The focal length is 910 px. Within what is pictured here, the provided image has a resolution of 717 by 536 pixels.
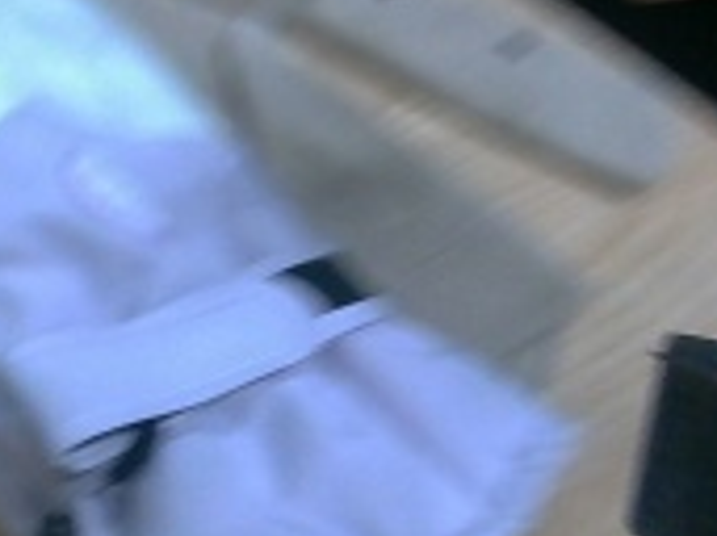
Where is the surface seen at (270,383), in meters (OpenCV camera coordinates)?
(-0.019, 0.024, 0.190)

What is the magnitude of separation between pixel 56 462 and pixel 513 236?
0.23 meters

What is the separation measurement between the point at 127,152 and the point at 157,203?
0.061 ft

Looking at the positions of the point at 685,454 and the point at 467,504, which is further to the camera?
the point at 467,504

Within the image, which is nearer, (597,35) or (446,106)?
(446,106)

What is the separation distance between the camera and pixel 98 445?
6.59 inches

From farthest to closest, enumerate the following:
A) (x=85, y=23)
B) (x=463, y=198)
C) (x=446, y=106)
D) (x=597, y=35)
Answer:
(x=597, y=35) → (x=446, y=106) → (x=463, y=198) → (x=85, y=23)

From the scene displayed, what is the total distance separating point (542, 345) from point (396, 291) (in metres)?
0.05

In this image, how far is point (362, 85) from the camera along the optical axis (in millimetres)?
405

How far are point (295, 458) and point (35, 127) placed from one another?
0.334 feet

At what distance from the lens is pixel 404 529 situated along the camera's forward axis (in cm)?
17.9

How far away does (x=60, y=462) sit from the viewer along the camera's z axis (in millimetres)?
164

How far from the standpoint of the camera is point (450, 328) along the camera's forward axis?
0.32m

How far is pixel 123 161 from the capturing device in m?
0.22

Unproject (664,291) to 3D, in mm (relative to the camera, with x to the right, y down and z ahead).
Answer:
(113, 10, 370)

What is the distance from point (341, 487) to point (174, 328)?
0.156ft

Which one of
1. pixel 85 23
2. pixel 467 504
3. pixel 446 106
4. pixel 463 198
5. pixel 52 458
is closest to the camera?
pixel 52 458

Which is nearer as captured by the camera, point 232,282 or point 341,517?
point 341,517

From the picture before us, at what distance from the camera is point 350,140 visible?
0.37 metres

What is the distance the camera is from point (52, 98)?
22.3 centimetres

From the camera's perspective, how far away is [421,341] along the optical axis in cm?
21.8

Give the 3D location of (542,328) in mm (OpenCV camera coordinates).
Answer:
(62, 22, 332)

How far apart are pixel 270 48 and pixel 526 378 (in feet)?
0.53
